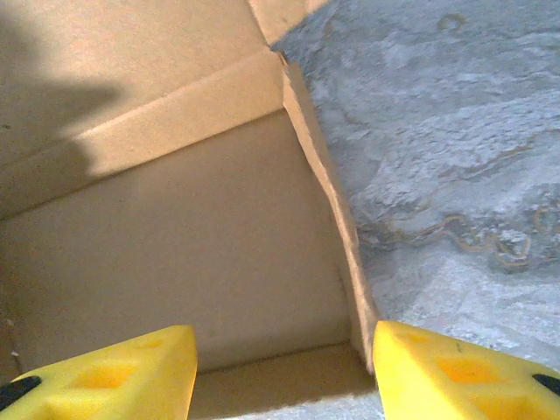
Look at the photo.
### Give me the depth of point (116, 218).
Approximately 25.2 cm

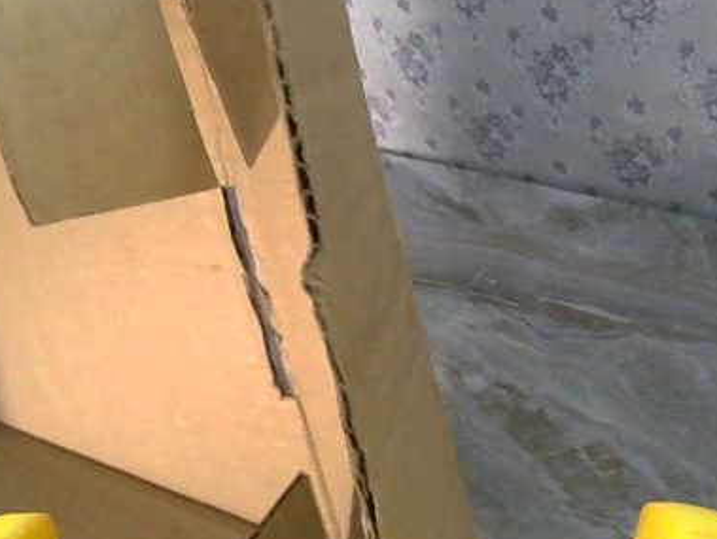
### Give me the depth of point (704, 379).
Approximately 43.9 cm

